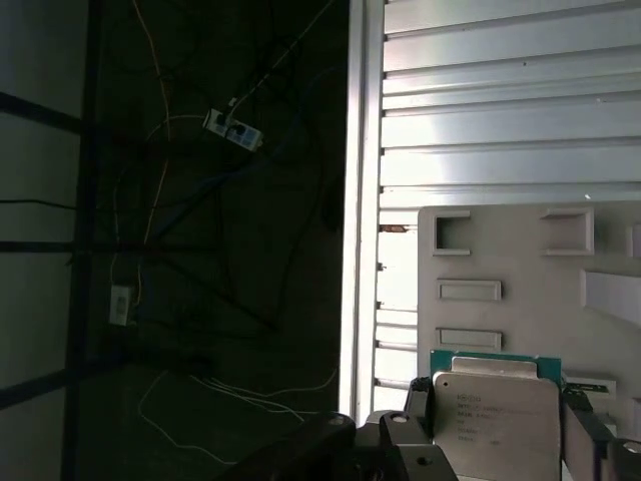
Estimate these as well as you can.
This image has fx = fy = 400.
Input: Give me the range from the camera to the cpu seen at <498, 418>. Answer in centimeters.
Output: 13.3 centimeters
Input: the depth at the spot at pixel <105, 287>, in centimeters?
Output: 142.9 centimeters
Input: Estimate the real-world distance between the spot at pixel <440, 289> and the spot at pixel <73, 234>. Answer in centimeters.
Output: 133.4 centimeters
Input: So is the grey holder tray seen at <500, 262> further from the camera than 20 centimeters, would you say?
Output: Yep
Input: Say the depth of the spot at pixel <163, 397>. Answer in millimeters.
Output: 1344 millimeters
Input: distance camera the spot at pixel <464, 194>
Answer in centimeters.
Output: 38.0 centimeters
